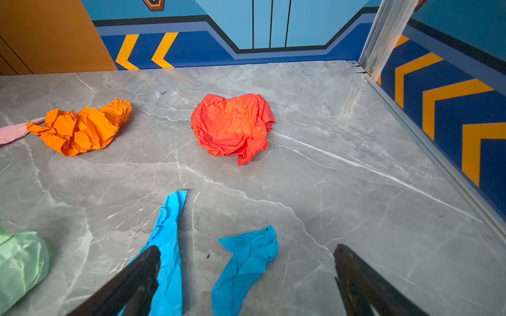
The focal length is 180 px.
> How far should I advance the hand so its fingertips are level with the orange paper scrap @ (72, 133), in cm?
16.7 cm
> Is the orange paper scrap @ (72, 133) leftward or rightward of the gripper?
Left
